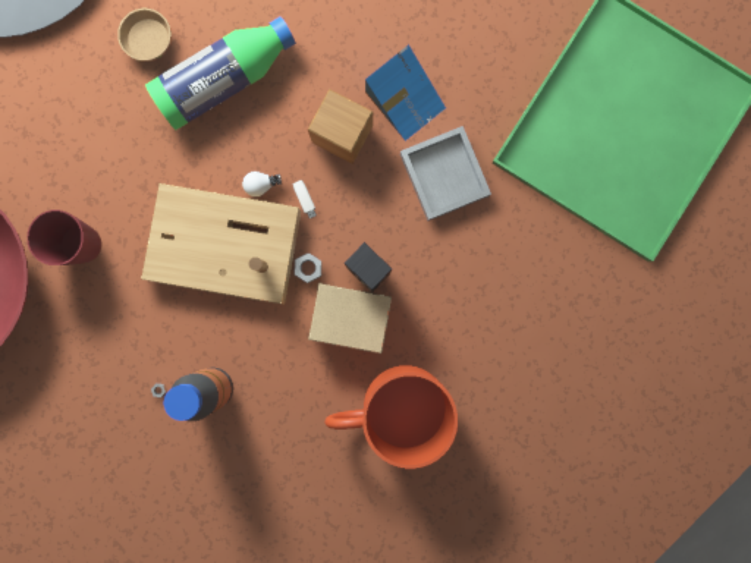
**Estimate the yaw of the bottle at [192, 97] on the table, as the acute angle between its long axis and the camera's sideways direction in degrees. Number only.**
32

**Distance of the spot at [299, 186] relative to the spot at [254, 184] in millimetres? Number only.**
47

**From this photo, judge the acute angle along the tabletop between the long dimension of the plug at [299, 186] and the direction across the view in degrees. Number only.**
66

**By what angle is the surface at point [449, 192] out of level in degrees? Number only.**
0

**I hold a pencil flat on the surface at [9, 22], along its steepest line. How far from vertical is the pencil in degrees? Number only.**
78

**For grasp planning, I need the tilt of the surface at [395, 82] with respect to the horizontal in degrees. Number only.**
35

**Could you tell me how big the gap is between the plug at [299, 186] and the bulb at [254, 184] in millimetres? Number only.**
11

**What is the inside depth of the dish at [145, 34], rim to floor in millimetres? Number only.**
13

